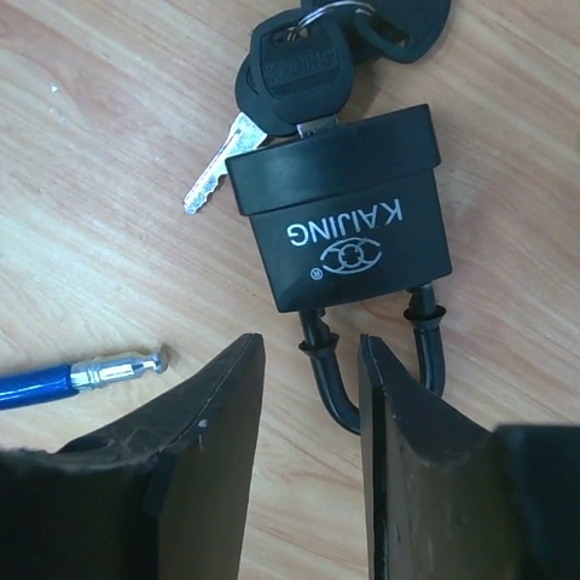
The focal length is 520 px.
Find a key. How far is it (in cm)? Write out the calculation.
Location: (242, 138)
Edges: (186, 194), (256, 123)
Size in the image = √((256 − 186)² + (194 − 123)²) = 100 px
Real size ≈ 3.2 cm
Distance = focal length × real size / size in the image = 520 × 3.2 / 100 = 16.6 cm
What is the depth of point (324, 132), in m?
0.133
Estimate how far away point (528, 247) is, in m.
0.165
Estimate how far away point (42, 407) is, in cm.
19.0
